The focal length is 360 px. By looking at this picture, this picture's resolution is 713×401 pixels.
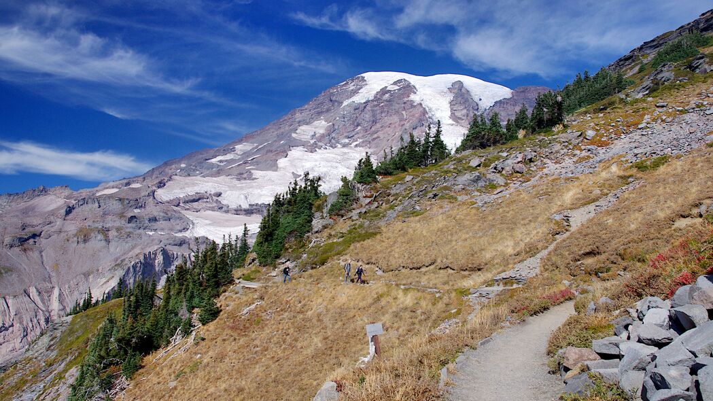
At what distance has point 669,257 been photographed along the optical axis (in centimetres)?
1109

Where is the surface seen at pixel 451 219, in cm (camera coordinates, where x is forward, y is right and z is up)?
(3803, 1005, -205)

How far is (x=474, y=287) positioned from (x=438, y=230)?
643 inches

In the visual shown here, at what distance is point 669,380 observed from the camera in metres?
5.47

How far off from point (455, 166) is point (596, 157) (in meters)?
21.2

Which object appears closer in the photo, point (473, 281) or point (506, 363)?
point (506, 363)

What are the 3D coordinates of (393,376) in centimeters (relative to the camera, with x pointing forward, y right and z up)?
(913, 93, -447)

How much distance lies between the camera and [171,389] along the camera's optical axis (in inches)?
985

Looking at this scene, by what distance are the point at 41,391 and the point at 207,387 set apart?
80357mm

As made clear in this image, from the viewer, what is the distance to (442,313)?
17859 mm

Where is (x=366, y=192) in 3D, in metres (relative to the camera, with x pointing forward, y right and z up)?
(64.12, 1.82, 1.39)

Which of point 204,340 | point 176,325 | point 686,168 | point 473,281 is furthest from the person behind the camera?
point 176,325

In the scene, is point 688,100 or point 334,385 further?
point 688,100

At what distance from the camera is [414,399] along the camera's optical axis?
802 centimetres

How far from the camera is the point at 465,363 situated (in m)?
10.3

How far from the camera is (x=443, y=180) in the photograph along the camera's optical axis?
5538cm

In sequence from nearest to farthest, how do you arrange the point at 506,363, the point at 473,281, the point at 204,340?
the point at 506,363
the point at 473,281
the point at 204,340

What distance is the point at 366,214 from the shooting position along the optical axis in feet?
180

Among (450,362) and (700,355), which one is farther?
(450,362)

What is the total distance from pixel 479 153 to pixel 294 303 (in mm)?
49442

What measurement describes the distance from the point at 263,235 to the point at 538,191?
157ft

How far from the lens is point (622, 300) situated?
1038 centimetres

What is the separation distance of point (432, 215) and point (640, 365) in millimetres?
37020
